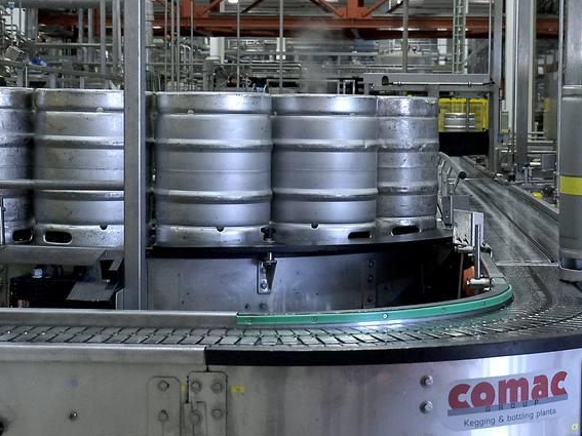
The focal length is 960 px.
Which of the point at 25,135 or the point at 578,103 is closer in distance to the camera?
the point at 578,103

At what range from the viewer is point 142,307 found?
2658 millimetres

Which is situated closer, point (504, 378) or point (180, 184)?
point (504, 378)

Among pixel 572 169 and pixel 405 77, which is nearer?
pixel 572 169

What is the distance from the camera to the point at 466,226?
9.24 ft

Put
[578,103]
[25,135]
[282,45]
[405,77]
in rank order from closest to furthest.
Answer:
[578,103]
[25,135]
[405,77]
[282,45]

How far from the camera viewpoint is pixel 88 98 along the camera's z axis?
3175 millimetres

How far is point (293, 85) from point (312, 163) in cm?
1142

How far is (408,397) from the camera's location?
6.84 ft

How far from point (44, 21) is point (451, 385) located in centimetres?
1537

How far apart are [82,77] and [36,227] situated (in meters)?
7.38

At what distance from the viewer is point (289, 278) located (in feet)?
10.7

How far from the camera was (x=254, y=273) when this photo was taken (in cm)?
320

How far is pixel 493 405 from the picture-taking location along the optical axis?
7.01ft

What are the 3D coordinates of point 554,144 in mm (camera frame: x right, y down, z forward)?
(2568, -719, 9151)

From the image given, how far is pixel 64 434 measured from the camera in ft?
6.94

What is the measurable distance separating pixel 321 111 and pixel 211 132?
412 mm

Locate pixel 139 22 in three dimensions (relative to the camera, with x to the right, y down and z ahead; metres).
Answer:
(-0.40, -0.52, 2.57)

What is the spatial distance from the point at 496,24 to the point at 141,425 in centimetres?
904

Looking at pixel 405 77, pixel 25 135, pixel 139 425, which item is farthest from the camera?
pixel 405 77

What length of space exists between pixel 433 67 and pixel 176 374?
12.7 metres

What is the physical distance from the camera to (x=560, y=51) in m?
6.56

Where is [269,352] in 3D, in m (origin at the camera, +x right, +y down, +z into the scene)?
(-0.04, 0.28, 2.06)
